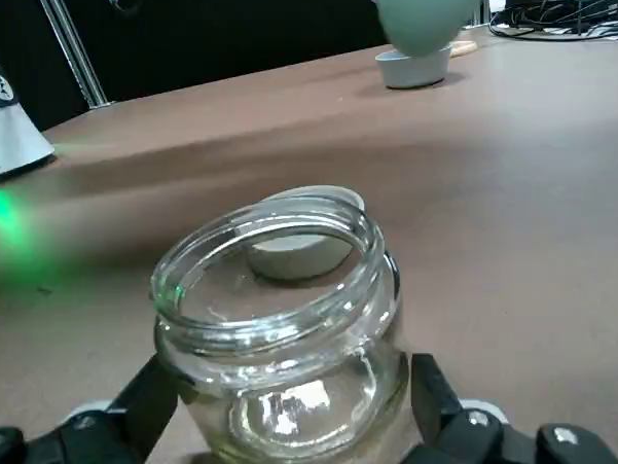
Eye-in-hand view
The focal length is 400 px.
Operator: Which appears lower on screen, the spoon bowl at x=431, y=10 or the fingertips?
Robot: The fingertips.
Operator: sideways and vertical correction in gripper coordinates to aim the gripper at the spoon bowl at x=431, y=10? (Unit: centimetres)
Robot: right: 11.4, up: 22.5
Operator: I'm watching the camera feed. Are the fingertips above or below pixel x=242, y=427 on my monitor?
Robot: Above.
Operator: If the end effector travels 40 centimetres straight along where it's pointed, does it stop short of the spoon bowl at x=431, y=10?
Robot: No.
